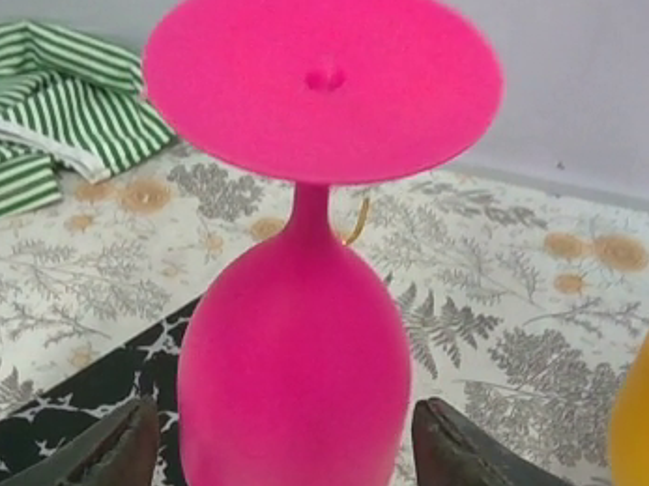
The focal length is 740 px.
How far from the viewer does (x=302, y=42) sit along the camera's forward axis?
163 millimetres

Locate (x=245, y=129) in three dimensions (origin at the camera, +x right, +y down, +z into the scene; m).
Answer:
(-0.015, -0.022, 0.144)

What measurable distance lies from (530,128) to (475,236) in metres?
0.11

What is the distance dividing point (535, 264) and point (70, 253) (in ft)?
1.09

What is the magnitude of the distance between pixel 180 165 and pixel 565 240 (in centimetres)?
30.4

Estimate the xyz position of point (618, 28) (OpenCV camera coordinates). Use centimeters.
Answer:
(20.4, -14.8, 53.6)

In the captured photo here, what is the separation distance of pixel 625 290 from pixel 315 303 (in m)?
0.38

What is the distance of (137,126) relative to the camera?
0.63 metres

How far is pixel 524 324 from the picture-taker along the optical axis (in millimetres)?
488

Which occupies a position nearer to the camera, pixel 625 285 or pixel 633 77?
pixel 625 285

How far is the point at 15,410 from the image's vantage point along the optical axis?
396 mm

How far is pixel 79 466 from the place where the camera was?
0.10 meters

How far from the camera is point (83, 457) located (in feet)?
0.34

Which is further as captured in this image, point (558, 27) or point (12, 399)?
point (558, 27)

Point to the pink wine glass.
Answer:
[292,372]

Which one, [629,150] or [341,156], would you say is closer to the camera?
[341,156]

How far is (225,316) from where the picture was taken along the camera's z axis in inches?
8.32

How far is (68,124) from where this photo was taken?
61.5cm
